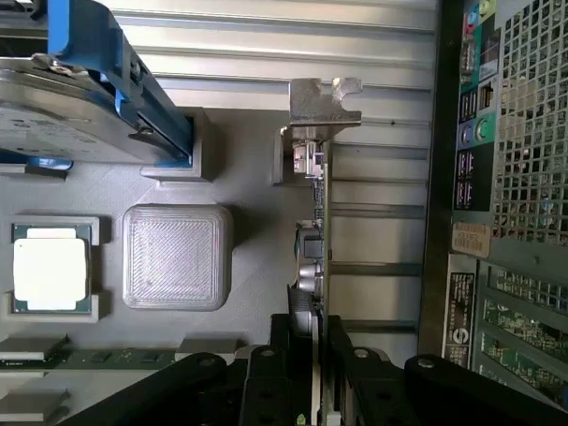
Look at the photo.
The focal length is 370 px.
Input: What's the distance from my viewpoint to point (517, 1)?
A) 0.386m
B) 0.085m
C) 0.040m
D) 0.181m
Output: D) 0.181m
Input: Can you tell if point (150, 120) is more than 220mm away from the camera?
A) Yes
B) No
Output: B) No
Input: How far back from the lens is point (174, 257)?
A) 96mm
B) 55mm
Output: A) 96mm
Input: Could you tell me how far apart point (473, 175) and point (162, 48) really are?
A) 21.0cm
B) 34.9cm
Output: A) 21.0cm
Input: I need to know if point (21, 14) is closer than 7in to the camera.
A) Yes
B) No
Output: A) Yes
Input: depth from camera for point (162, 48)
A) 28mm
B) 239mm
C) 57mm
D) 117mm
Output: B) 239mm
